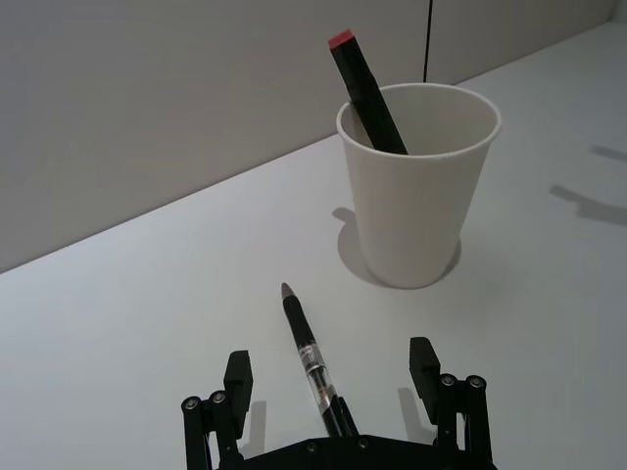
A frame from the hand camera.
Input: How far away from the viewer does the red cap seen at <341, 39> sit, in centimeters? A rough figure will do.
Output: 21
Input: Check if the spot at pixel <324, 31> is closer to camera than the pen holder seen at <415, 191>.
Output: No.
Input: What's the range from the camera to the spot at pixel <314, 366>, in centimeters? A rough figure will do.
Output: 24
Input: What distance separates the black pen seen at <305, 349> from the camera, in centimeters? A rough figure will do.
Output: 25
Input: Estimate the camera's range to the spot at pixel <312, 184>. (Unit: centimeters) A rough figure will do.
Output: 38
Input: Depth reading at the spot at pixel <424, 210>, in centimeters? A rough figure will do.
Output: 22
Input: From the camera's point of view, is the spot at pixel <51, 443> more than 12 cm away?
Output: Yes.
